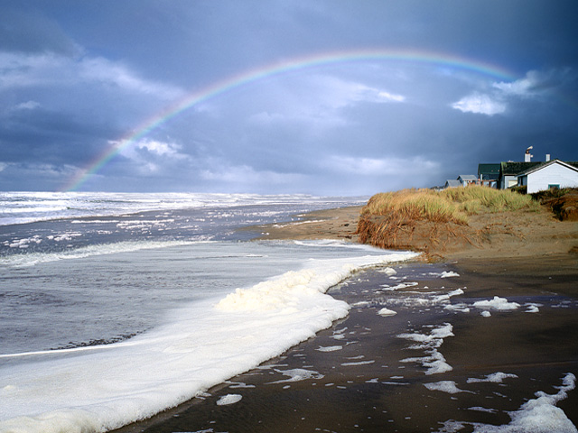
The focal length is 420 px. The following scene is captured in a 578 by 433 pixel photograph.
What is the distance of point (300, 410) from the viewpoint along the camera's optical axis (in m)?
2.73

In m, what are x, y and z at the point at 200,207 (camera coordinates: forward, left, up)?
(53.94, 11.35, 1.22)

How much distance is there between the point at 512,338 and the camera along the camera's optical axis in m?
4.10

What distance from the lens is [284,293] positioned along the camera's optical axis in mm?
6363

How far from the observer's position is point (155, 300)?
22.0 ft

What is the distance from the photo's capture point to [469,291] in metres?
6.58

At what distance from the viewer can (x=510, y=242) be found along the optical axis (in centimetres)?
1222

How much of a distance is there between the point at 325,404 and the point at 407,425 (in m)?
0.56

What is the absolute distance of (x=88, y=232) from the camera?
2125 cm

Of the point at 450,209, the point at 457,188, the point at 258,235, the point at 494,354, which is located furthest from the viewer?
the point at 457,188

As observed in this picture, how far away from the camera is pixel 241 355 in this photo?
150 inches

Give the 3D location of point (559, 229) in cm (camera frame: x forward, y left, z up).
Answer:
(1255, -811, -39)

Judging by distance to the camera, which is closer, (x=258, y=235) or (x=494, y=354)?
(x=494, y=354)

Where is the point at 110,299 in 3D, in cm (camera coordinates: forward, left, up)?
(682, 291, -135)

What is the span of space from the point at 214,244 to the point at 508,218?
10337 mm

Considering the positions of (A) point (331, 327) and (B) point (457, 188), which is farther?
(B) point (457, 188)

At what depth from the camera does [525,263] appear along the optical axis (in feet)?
30.5

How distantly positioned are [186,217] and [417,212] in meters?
22.3

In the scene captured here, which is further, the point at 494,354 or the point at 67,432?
the point at 494,354

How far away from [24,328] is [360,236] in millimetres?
12282

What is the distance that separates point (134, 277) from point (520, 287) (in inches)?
289

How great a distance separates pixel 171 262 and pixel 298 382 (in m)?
8.30

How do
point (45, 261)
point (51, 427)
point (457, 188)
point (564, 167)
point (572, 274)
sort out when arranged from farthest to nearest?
1. point (564, 167)
2. point (457, 188)
3. point (45, 261)
4. point (572, 274)
5. point (51, 427)
